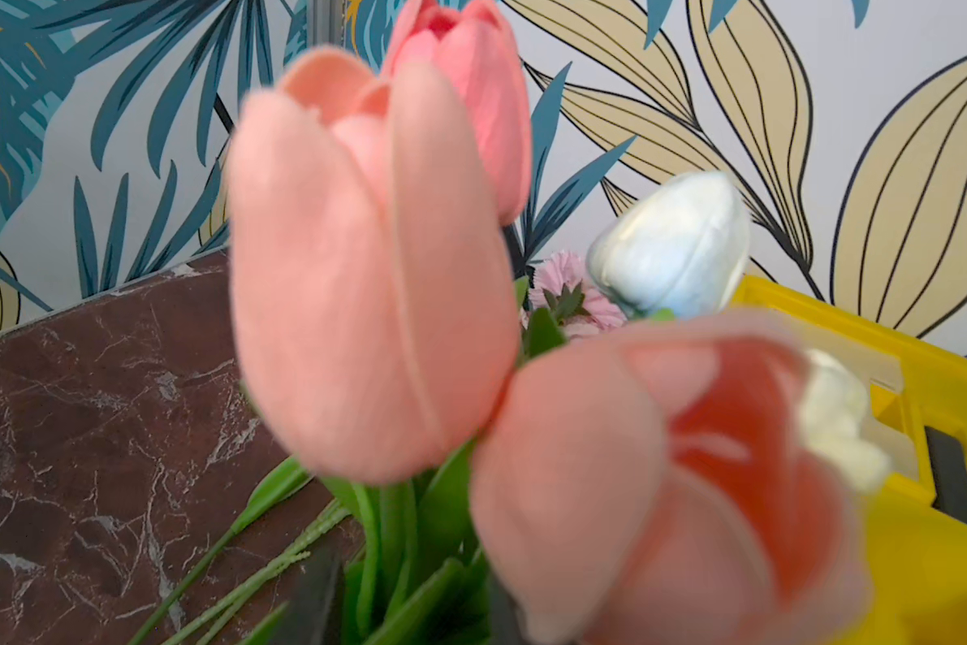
The white tulip at (667,260) lies roughly 8.9 cm from the fingertips.
